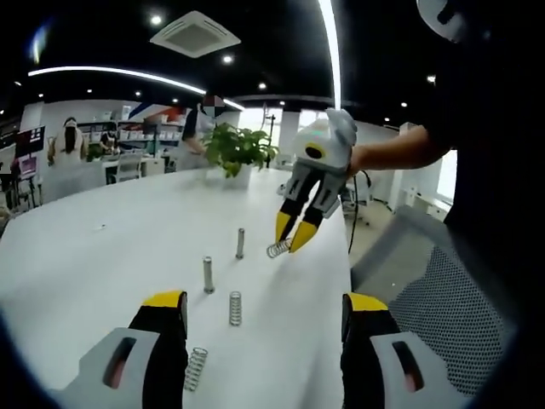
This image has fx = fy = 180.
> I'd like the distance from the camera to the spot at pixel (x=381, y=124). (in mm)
Approximately 4205 millimeters
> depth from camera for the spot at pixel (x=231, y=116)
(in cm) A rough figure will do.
Approximately 520 centimeters
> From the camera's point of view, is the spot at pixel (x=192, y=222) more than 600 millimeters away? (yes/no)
No
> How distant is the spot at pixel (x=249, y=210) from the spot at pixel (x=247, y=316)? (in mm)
Approximately 410 millimeters
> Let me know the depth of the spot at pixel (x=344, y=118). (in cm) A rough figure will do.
Approximately 19 centimeters
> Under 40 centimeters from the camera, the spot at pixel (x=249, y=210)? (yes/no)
No
